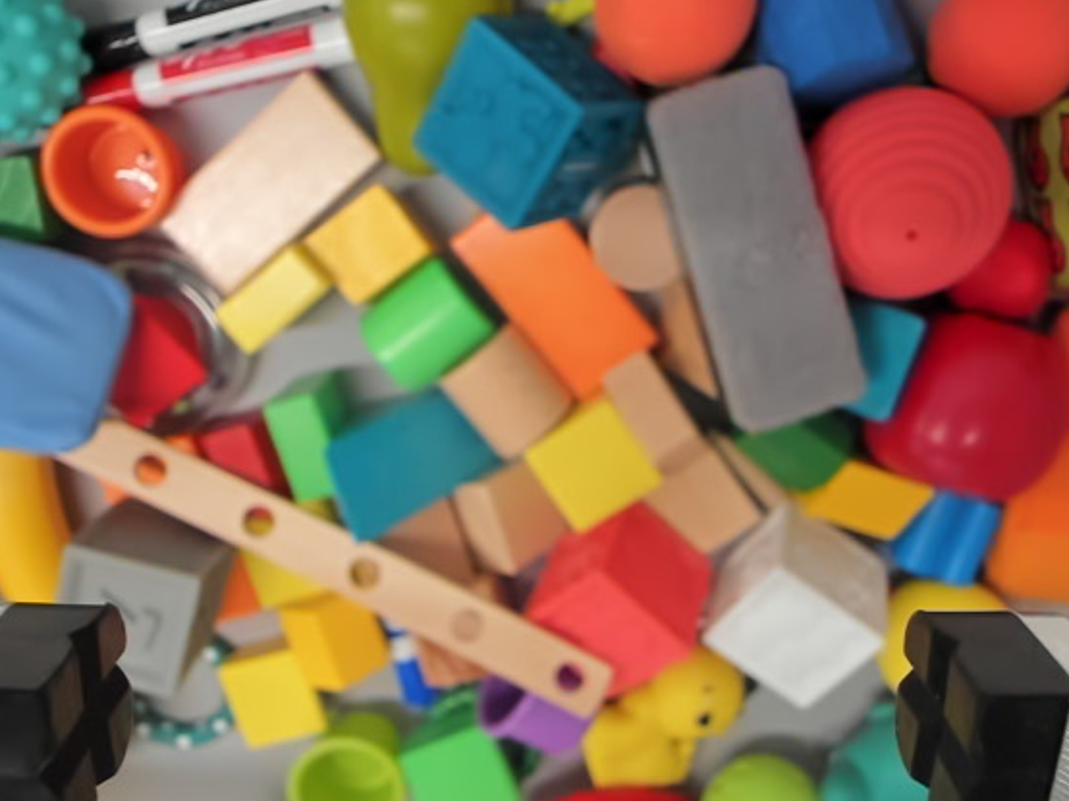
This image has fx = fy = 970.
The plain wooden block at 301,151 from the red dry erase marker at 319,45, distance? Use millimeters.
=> 43 millimeters
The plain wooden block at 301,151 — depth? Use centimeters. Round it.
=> 41 centimeters
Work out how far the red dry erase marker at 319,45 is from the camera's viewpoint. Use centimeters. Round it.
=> 40 centimeters
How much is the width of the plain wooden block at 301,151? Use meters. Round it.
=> 0.04 meters
